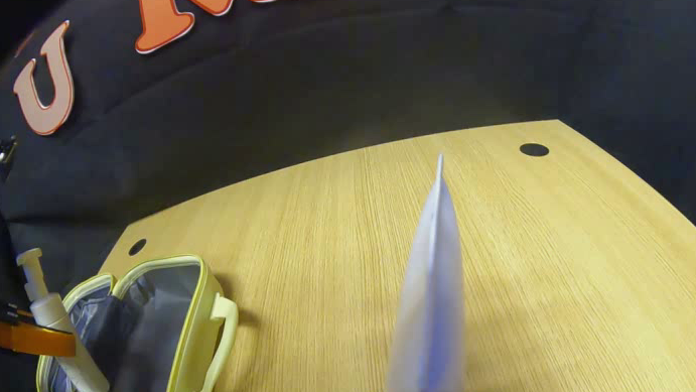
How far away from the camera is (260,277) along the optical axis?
1.416ft

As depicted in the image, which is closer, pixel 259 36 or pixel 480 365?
pixel 480 365

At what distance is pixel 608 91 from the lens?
500 mm

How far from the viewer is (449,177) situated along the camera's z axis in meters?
0.505

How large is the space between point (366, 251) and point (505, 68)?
1.515 ft

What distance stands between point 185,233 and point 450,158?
54.6cm

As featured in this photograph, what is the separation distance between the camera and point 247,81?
0.524 meters

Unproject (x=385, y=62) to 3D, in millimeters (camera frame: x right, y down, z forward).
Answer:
(51, -267, 521)

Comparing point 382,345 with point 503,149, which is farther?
point 503,149

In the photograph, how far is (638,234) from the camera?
0.973ft

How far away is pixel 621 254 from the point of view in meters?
0.281

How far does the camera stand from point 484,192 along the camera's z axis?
1.476ft

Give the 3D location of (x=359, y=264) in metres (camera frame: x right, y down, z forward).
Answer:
(0.013, 0.097, 0.398)

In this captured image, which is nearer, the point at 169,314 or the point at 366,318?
the point at 366,318

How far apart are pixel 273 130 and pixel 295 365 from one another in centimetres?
47.4

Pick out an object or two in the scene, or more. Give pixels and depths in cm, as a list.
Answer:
- open suitcase (147, 356): 34.5 cm
- white tube (429, 312): 10.8 cm

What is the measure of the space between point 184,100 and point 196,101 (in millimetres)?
26

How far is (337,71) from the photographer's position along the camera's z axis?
0.529 metres
